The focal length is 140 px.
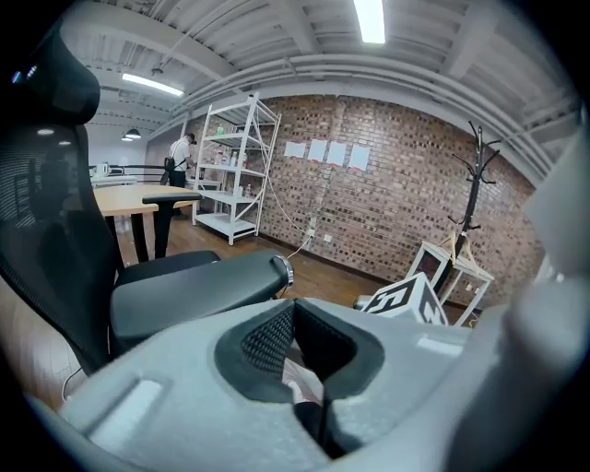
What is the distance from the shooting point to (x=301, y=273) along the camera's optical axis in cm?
160.5

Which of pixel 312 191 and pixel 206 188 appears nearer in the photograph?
pixel 312 191

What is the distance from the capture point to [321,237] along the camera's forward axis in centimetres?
192.7

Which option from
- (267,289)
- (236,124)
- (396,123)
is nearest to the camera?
(267,289)

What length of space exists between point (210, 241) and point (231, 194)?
31.25 inches

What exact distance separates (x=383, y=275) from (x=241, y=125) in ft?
10.806

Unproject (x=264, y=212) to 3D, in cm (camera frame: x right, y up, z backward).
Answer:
(-50.3, 32.0, -221.6)

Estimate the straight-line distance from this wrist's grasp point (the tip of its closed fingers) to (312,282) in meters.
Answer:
1.475

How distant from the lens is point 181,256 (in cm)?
51.6

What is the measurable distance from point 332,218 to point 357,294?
0.997 metres

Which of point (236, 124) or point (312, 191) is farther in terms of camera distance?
point (236, 124)

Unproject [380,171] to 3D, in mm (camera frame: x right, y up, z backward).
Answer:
(1034, 733, -1466)

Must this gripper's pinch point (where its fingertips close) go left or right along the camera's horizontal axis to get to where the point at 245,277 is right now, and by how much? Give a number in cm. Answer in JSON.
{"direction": "left", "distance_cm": 6.7}

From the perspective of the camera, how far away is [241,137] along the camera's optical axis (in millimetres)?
1464

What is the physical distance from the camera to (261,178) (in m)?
2.096

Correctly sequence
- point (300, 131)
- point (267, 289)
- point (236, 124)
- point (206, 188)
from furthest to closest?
point (206, 188), point (236, 124), point (300, 131), point (267, 289)

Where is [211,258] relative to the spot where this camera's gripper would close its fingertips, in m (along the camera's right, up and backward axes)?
(-0.393, -0.069, -0.473)

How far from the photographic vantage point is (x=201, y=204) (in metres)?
2.819

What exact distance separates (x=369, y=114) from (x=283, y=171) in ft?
4.625

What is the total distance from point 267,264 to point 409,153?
6.706 feet

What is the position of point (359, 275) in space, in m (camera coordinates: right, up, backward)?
(0.904, -0.602, -1.797)

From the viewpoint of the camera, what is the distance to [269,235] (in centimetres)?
225.9

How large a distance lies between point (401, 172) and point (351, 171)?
0.618 metres

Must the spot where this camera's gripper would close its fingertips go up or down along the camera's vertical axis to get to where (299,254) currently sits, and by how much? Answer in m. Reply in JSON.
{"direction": "down", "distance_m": 0.284}

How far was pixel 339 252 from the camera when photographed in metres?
1.866

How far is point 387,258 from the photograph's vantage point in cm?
162.7

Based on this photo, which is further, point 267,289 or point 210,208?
point 210,208
